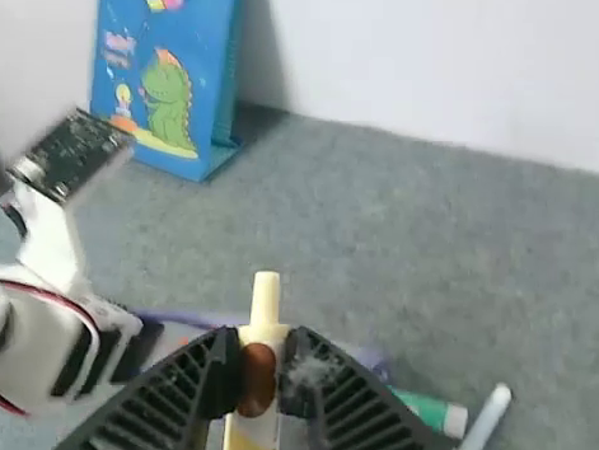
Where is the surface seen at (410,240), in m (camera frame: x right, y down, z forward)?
(0.100, 0.014, 0.518)

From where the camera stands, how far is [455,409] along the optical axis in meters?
0.386

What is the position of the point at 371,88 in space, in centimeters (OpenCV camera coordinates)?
(7.7, -14.5, 61.4)

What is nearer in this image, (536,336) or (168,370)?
(168,370)

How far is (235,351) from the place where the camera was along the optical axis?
0.125 metres

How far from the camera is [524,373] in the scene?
1.333 feet

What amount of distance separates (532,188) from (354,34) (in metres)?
0.229

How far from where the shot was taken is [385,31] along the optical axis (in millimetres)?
556

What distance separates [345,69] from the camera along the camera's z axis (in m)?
0.614

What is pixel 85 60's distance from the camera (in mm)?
873

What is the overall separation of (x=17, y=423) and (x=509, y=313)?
1.338 ft

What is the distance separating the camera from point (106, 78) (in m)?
0.677

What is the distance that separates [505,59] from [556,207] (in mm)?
139

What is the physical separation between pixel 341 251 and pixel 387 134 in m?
0.176

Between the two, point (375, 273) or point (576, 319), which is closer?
point (576, 319)

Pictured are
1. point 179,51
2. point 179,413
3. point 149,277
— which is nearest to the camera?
point 179,413

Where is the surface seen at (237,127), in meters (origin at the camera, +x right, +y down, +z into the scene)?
(-0.077, -0.120, 0.710)

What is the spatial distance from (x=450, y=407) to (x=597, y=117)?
0.294 m

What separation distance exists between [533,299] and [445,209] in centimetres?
12.4

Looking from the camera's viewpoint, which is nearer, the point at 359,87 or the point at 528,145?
the point at 528,145

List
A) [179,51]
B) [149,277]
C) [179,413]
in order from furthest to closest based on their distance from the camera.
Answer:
[179,51] → [149,277] → [179,413]

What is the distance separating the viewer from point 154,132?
2.159 feet

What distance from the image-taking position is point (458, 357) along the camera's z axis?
42.6 centimetres
